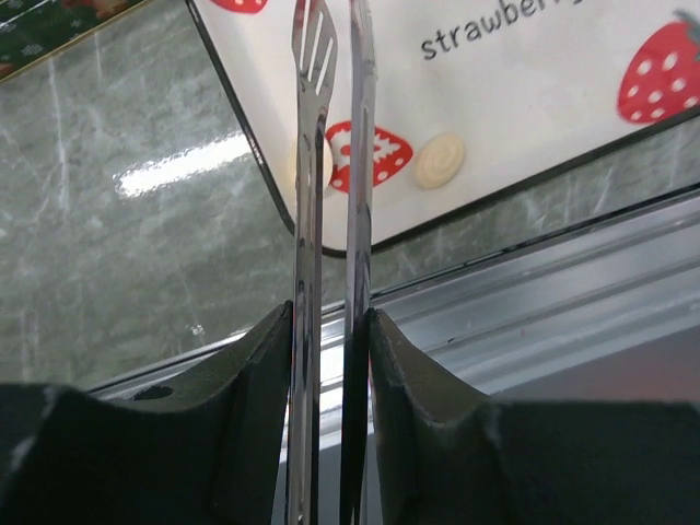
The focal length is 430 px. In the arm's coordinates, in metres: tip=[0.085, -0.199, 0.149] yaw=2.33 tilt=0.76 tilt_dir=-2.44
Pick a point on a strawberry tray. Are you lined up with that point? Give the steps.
Strawberry tray: at (543, 86)
Where the gripper would land if it went straight down: (328, 265)
Offset right in the picture ≈ 0.136 m
Offset up in the picture ≈ 0.118 m
Picture right, in the arm's axes = (cos(yaw), sin(yaw)) = (cos(2.33), sin(2.33)) = (-0.688, 0.725)
Picture up, in the arm's axes = (-sin(yaw), cos(yaw)) = (-0.725, -0.688)
Move = offset right × picture right + offset up × picture up = 0.136 × (-0.688, 0.725) + 0.118 × (-0.725, -0.688) = (-0.179, 0.017) m
New position = tip + move = (0.085, -0.199) + (-0.179, 0.017) = (-0.094, -0.182) m
Distance to move = √((-0.179)² + 0.017²) = 0.180 m
Lined up (within 0.02 m)? 0.180 ≥ 0.02, so no
